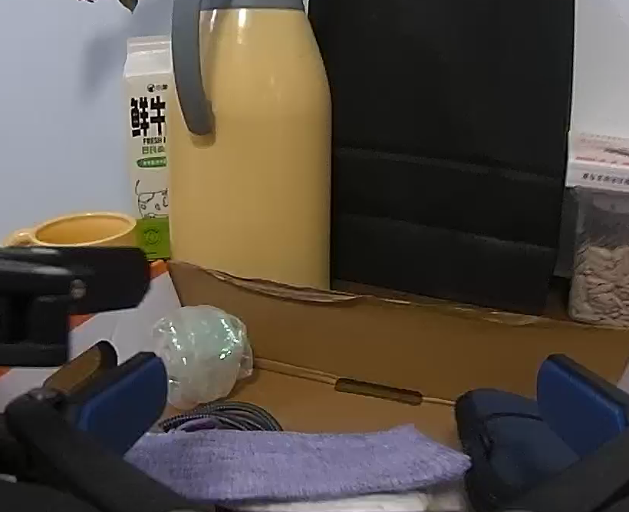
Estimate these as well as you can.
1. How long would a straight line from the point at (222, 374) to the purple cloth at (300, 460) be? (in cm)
I get 12.7 centimetres.
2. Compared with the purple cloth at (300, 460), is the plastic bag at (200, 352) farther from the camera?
yes
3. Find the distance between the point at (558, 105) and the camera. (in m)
Around 0.417 metres.
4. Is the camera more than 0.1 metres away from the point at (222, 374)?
yes
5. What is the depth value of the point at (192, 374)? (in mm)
It's roughly 333 millimetres from the lens.
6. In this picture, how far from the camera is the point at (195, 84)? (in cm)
Roughly 36.9 centimetres from the viewpoint.
